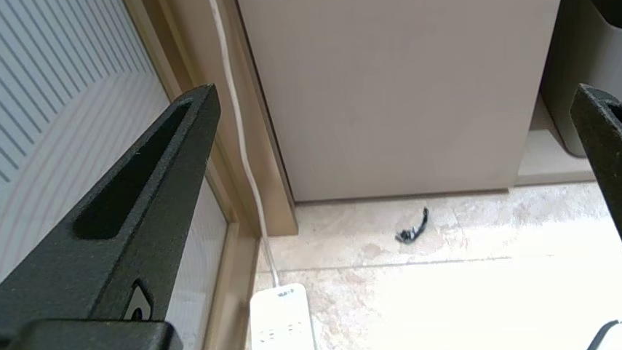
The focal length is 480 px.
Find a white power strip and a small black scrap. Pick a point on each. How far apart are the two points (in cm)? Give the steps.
White power strip: pixel (280, 314), depth ≈ 68.5 cm
Small black scrap: pixel (406, 236), depth ≈ 79.7 cm
Difference across the image ≈ 21.1 cm
Depth difference = 79.7 - 68.5 = 11.2 cm
Distance = √(difference across the image² + depth difference²) = √(21.1² + 11.2²) = 23.9 cm
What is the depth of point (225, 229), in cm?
69.3
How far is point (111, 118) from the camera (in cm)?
42.6
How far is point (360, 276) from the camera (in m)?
0.756
